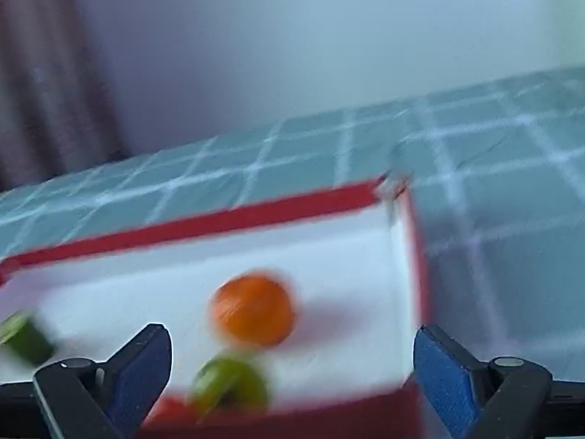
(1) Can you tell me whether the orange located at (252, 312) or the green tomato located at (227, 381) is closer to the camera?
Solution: the green tomato
